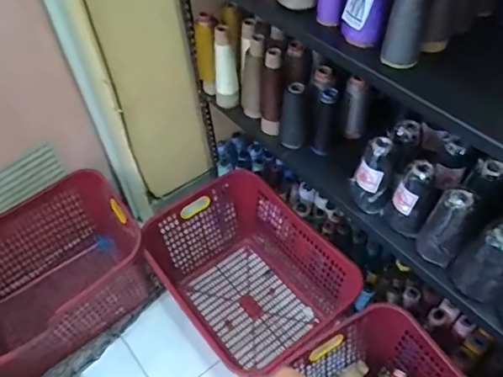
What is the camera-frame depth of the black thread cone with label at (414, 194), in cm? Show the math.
Opposite edges: (432, 164), (395, 230)
Physical size across the view ≈ 15.9 cm
Size in the image = √((432 - 395)² + (230 - 164)²) = 76 px
Focal length ≈ 470 px
Depth = focal length · physical size / size in the image = 470 · 15.9 / 76 = 98.3 cm
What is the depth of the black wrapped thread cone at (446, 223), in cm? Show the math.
Opposite edges: (469, 191), (427, 261)
Physical size across the view ≈ 16.1 cm
Size in the image = √((469 - 427)² + (261 - 191)²) = 82 px
Depth = focal length · physical size / size in the image = 470 · 16.1 / 82 = 92.3 cm
